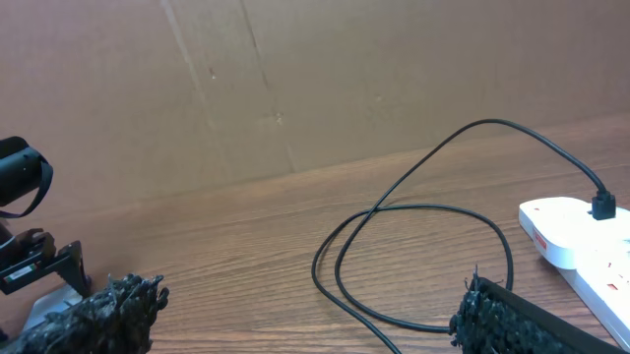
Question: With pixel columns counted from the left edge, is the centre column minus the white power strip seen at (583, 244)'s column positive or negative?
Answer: negative

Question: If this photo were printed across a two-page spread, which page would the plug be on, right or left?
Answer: right

